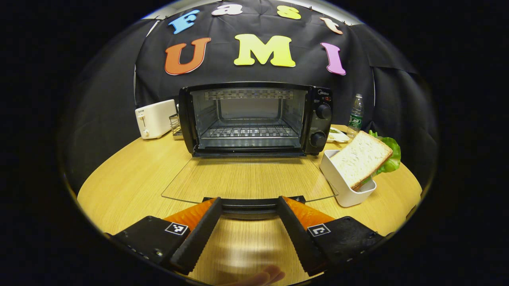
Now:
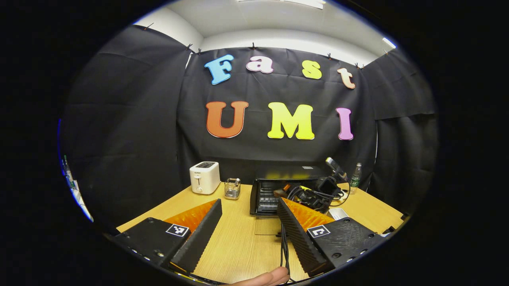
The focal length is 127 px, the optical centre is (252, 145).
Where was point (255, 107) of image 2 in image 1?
[219, 40]
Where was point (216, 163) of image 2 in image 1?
[170, 100]
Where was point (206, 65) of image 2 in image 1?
[171, 23]
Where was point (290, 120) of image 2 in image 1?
[263, 47]
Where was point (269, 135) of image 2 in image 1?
[236, 62]
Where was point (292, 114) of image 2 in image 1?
[264, 43]
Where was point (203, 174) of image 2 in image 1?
[147, 111]
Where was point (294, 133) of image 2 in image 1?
[268, 59]
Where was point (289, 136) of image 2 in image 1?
[262, 62]
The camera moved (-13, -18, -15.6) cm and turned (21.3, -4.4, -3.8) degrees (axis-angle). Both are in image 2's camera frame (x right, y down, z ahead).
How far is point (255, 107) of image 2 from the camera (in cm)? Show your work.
Match in image 1: (219, 40)
Lens distortion: too large to triangulate
Depth by eye ≈ 84.6 cm
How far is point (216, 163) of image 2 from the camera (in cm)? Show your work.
Match in image 1: (170, 100)
Lens distortion: too large to triangulate
Depth by eye ≈ 69.9 cm
